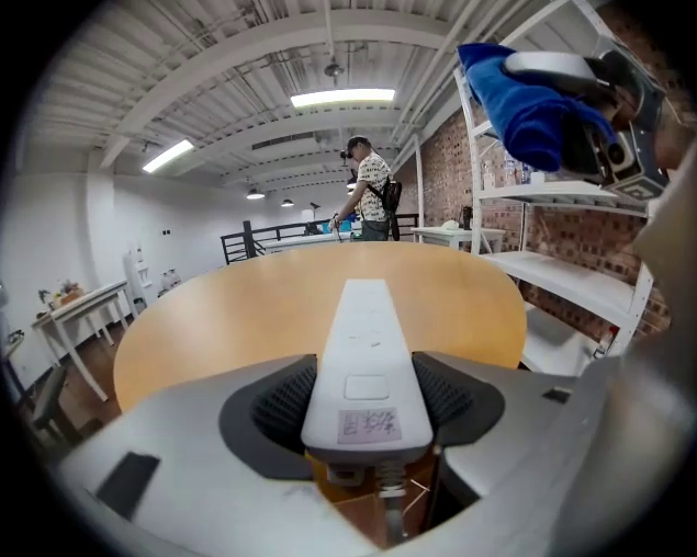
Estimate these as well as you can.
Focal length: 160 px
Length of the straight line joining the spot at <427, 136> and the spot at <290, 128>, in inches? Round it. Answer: Straight line: 98 inches.
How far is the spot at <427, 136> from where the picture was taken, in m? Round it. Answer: 2.28 metres or so.
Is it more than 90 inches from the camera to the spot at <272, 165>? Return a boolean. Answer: True
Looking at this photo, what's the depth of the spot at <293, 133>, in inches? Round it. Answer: The depth is 91 inches.
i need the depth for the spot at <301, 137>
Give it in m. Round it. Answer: It's roughly 2.55 metres from the lens.
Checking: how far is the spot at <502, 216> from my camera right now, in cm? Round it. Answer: 129 centimetres from the camera.
